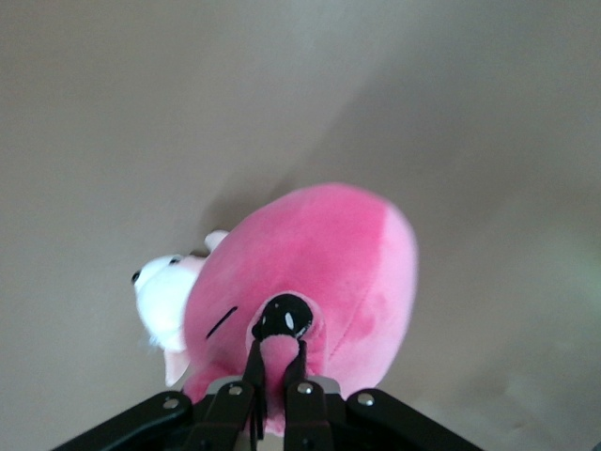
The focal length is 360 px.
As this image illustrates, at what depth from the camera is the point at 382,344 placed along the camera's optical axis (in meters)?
0.18

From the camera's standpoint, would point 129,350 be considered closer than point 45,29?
No

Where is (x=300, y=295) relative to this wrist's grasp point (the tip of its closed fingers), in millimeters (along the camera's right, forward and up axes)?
(10, -3, 29)

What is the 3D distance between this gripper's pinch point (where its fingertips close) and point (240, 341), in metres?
0.02

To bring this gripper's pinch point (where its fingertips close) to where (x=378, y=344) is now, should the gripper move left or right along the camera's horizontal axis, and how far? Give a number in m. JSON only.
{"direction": "right", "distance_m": 0.048}

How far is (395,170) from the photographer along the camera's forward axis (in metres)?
0.50

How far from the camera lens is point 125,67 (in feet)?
1.48

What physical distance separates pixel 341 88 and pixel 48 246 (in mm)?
467

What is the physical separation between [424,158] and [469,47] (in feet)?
0.48

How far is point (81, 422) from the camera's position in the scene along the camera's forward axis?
61.4 centimetres

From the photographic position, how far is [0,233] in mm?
509

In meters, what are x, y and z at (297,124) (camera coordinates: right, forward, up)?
(-0.007, 0.481, 0.136)

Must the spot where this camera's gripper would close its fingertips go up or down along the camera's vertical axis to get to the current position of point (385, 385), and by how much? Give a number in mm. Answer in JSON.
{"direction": "down", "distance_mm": 209}

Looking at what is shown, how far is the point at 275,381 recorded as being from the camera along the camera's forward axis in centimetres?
13.1

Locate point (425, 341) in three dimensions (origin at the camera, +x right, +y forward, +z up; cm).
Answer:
(20.0, 58.9, -18.6)

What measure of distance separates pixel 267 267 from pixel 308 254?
22 millimetres

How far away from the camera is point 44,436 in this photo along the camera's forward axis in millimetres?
620

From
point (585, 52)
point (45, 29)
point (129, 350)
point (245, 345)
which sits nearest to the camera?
point (245, 345)

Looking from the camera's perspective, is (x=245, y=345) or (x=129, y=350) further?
(x=129, y=350)

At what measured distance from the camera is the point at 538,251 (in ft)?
1.80

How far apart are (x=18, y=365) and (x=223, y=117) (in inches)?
20.22

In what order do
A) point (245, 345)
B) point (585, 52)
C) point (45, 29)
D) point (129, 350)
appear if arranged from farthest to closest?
point (129, 350) > point (585, 52) > point (45, 29) > point (245, 345)

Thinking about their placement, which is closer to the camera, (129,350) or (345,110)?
(345,110)

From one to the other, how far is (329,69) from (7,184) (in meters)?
0.46

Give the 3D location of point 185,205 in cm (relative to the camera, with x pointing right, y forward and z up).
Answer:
(-16.4, 50.8, 3.0)

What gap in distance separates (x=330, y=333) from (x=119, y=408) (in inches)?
23.91

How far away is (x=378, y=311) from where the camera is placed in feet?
0.58
